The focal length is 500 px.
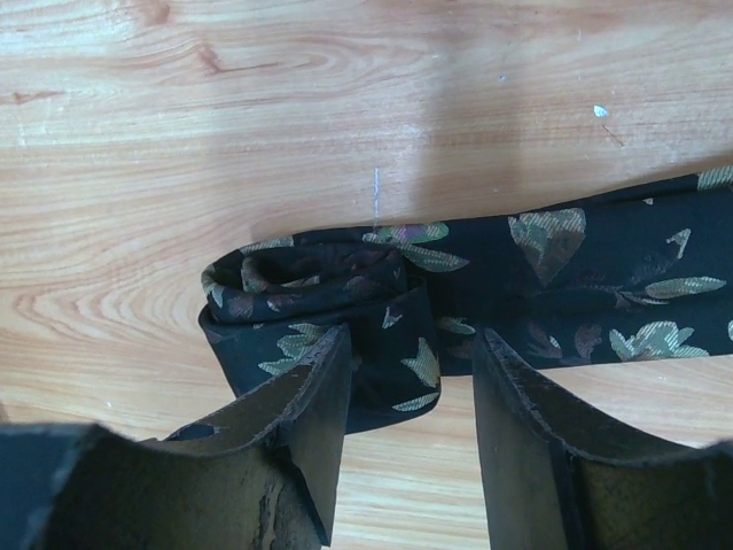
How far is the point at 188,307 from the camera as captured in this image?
200 millimetres

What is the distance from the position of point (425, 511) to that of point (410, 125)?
0.159m

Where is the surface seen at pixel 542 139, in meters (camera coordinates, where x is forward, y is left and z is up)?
(0.138, -0.050, 0.039)

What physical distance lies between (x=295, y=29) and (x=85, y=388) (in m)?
0.186

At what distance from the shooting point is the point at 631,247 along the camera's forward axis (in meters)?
0.127

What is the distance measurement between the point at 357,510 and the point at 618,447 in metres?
0.182

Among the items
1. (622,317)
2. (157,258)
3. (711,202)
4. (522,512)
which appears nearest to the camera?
(522,512)

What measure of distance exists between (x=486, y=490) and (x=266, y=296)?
3.12 inches

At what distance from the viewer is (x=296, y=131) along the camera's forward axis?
0.159 meters

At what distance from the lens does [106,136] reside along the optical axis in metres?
0.180

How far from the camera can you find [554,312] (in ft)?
0.480

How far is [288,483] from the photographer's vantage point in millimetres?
73

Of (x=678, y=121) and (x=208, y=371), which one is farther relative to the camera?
(x=208, y=371)

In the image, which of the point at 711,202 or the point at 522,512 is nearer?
the point at 522,512

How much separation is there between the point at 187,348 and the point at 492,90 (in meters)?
0.154

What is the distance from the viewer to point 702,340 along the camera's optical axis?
138mm

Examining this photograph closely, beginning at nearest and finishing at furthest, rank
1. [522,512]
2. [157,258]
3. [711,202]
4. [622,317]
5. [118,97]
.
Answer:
[522,512] < [711,202] < [622,317] < [118,97] < [157,258]

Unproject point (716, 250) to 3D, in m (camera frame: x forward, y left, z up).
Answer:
(0.120, -0.091, 0.006)

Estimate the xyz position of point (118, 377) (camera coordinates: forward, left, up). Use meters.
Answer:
(0.228, 0.108, -0.045)

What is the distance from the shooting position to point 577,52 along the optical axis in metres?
0.127

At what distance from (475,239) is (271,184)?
0.233ft

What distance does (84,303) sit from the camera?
8.49 inches
